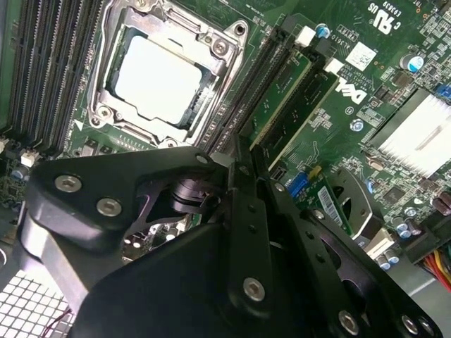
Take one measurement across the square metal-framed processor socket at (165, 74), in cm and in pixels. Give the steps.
True span: about 7.8 cm
Endpoints: (96, 57), (227, 90)
Span in pixels = sqrt((227 - 96)^2 + (90 - 57)^2) = 135 px
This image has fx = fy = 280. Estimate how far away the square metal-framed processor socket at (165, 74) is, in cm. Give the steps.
Depth = focal length * true span / span in pixels = 280 * 7.8 / 135 = 16.2 cm
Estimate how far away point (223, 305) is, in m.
0.062
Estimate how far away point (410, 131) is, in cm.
16.1
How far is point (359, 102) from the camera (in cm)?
17.0
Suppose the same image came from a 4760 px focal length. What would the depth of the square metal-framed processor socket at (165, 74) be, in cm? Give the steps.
Depth = focal length * true span / span in pixels = 4760 * 7.8 / 135 = 275.0 cm
